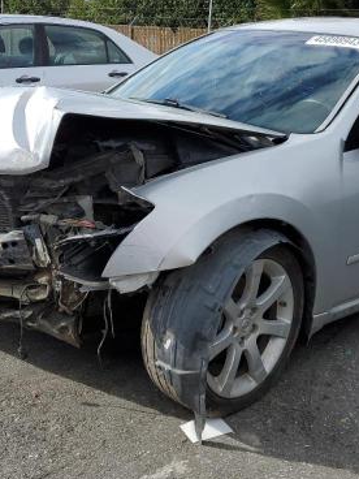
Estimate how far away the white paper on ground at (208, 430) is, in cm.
299.6
